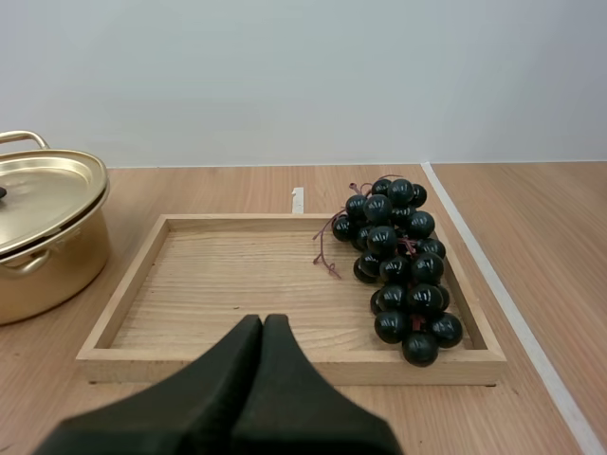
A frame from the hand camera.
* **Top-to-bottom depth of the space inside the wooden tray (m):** 0.016
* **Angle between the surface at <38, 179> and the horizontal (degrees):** 10
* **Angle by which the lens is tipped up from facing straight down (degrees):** 54
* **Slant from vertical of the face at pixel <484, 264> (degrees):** 90
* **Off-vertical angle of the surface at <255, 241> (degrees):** 89
